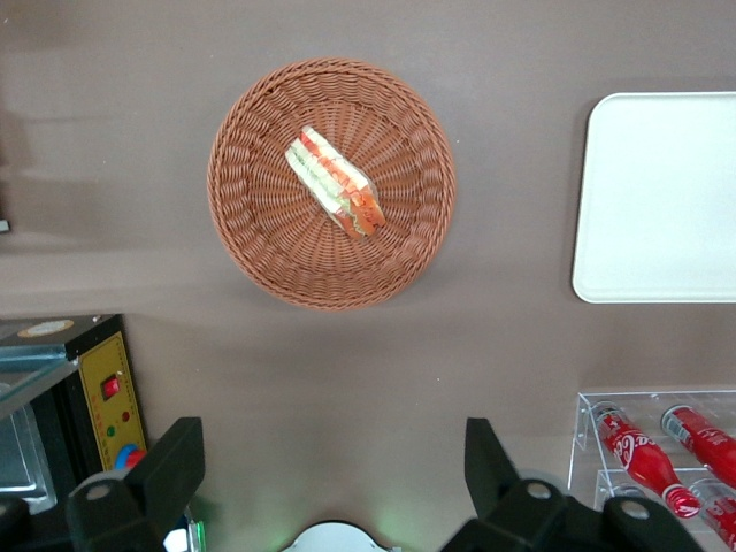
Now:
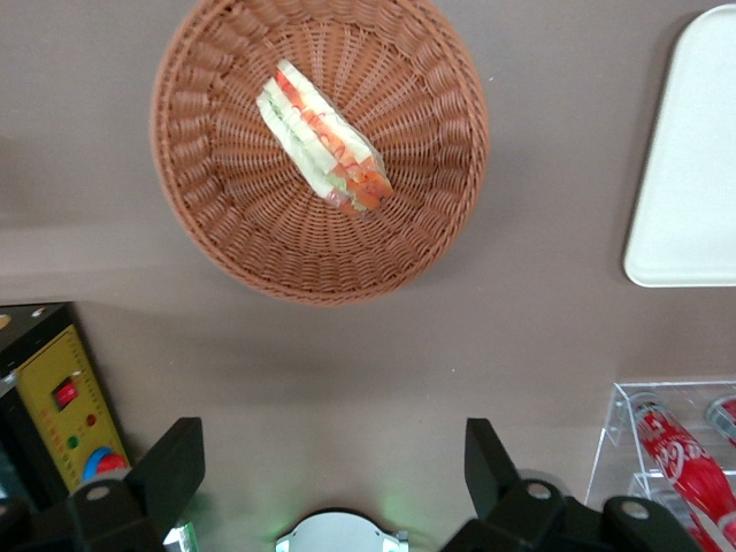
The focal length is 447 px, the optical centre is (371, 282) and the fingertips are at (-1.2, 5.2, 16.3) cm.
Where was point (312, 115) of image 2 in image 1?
[326, 160]
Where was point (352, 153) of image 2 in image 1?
[354, 183]
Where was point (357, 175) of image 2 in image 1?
[357, 200]
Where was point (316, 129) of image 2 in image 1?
[329, 169]
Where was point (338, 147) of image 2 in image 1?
[345, 179]
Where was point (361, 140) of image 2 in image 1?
[361, 174]
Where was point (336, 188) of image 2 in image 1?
[342, 207]
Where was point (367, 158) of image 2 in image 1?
[365, 186]
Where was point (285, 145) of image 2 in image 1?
[306, 181]
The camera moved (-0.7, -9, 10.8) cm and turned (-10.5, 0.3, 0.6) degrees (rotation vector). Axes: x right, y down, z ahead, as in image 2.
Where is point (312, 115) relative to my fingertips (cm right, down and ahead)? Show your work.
Same point in image 1: (326, 160)
Lens distortion: small
Corrected for the turn = (326, 160) rotated by (10.5, -0.3, -0.6) degrees = (319, 67)
Shift in y = 67 - 115 = -48 px
Pixels from centre = 67 - 282 = -215 px
Depth = (focal length * move down - pixels from centre * move ahead) / shift = (447 * (-9) - (-215) * 10.8) / (-48) = (-4023 - (-2322)) / (-48) = -1701 / (-48) = 35.4 cm
Right of the camera = (x - centre x) * depth / focal length = (312 - 371) * 35.4 / 447 = -4.7 cm
Down from the camera = (y - centre y) * depth / focal length = (115 - 282) * 35.4 / 447 = -13.2 cm
Offset = (right, down, depth) - fingertips = (-4.7, -13.2, 35.4) - (-1.2, 5.2, 16.3) = (-3.5, -18.4, 19.1) cm
If I closed now, would that point be between the fingertips? no
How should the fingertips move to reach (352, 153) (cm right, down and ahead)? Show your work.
Same point in image 1: (354, 183)
Lens distortion: small
Corrected for the turn = (354, 183) rotated by (10.5, -0.3, -0.6) degrees = (349, 93)
Shift in y = 93 - 153 = -60 px
Pixels from centre = 93 - 282 = -189 px
Depth = (focal length * move down - pixels from centre * move ahead) / shift = (447 * (-9) - (-189) * 10.8) / (-60) = (-4023 - (-2041.2)) / (-60) = -1981.8 / (-60) = 33.0 cm
Right of the camera = (x - centre x) * depth / focal length = (352 - 371) * 33.0 / 447 = -1.4 cm
Down from the camera = (y - centre y) * depth / focal length = (153 - 282) * 33.0 / 447 = -9.5 cm
Offset = (right, down, depth) - fingertips = (-1.4, -9.5, 33.0) - (-1.2, 5.2, 16.3) = (-0.2, -14.7, 16.7) cm
If I closed now, would that point be between the fingertips? no
